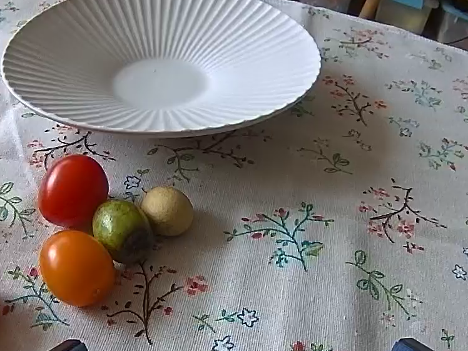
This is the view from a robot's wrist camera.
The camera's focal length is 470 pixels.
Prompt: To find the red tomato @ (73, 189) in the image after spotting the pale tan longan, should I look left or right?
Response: left

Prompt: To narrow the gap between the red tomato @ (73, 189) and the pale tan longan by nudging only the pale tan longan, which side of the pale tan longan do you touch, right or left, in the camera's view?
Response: right

